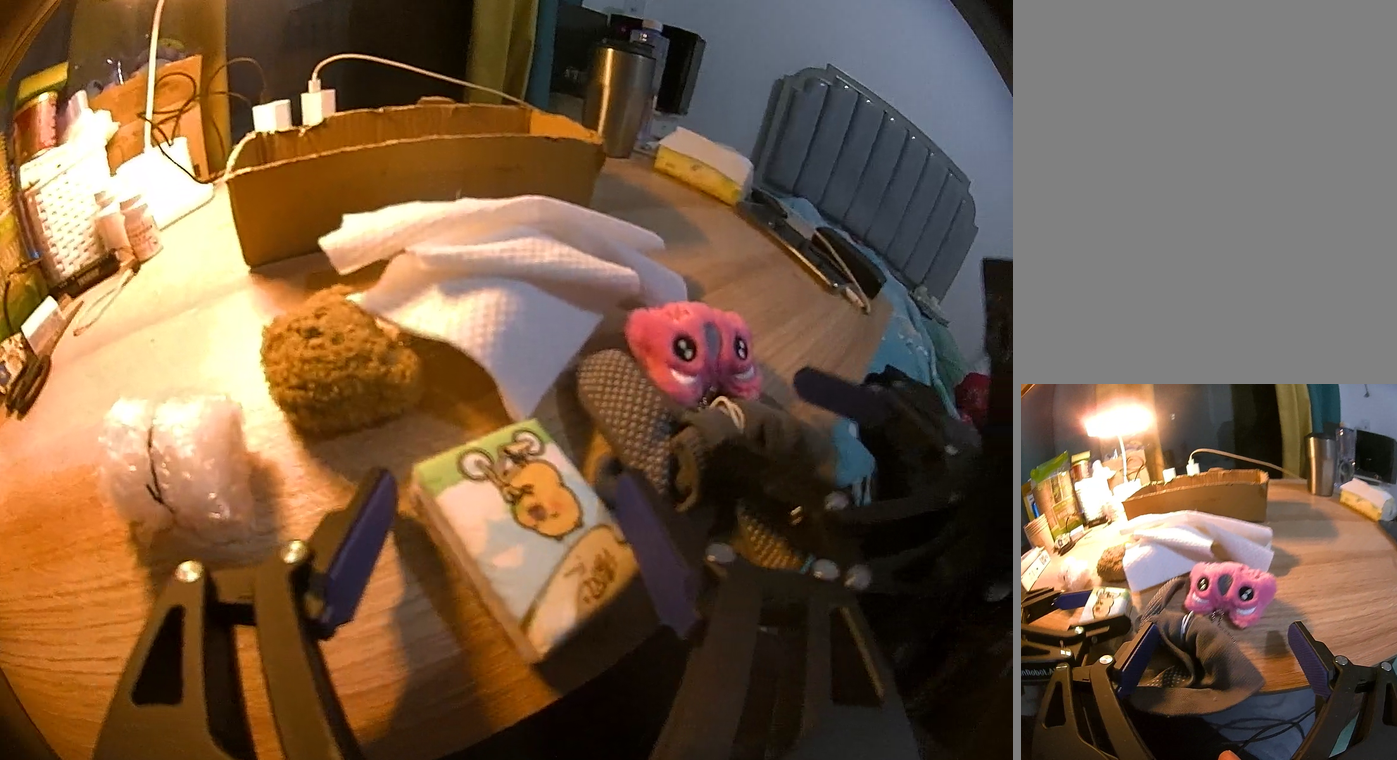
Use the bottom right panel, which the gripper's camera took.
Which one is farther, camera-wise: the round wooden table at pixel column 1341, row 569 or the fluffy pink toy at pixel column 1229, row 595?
round wooden table
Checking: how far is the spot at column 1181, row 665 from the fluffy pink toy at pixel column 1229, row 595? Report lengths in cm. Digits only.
6.4
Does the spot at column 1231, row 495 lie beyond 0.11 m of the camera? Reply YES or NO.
YES
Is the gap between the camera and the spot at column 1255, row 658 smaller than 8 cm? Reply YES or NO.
NO
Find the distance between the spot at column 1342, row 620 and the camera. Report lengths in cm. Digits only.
11.8
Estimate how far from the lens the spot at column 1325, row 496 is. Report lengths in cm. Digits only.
34.7
